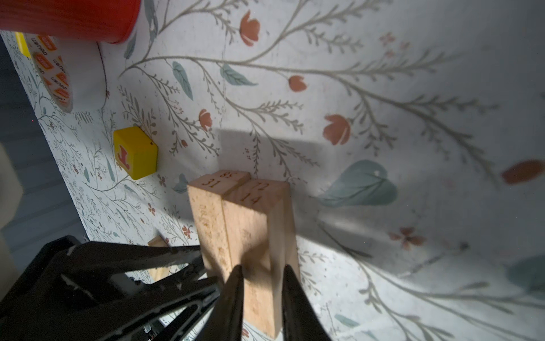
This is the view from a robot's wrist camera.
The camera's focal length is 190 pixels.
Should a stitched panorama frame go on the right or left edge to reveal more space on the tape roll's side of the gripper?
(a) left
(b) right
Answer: a
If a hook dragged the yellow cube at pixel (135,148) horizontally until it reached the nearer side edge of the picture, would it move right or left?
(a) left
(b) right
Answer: a
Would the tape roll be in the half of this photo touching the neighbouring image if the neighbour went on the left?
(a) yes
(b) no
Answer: a
